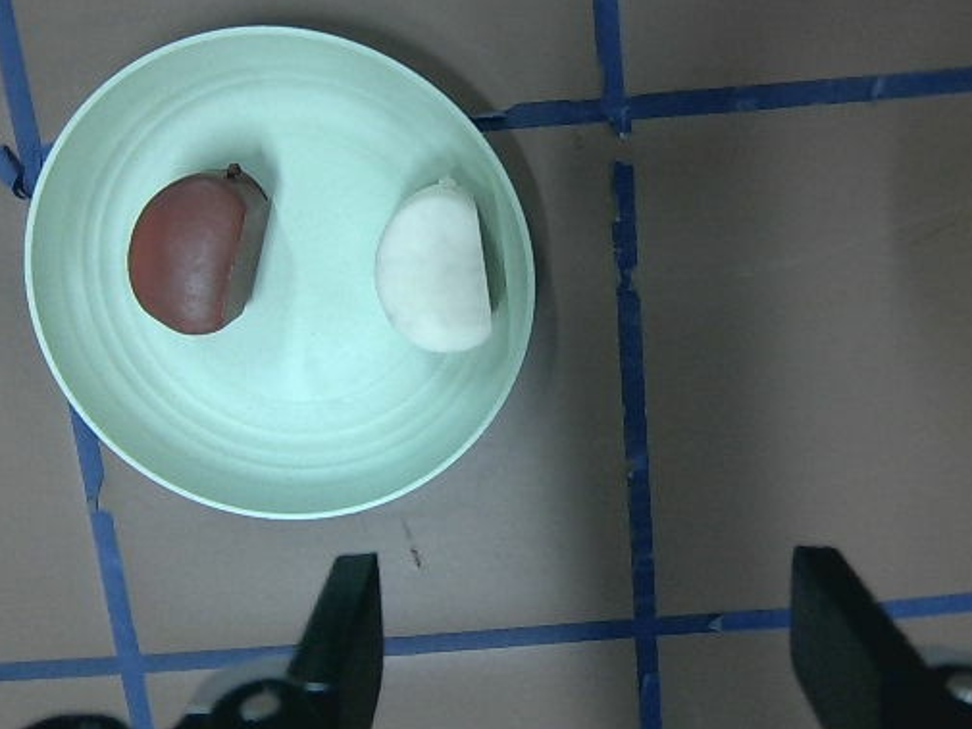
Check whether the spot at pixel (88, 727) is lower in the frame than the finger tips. Yes.
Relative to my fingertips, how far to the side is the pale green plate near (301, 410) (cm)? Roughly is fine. 11 cm left.
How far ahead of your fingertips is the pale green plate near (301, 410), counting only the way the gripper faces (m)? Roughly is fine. Approximately 0.22 m.
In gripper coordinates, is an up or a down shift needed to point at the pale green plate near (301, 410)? Down.
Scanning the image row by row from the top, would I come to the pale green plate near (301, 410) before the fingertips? Yes.
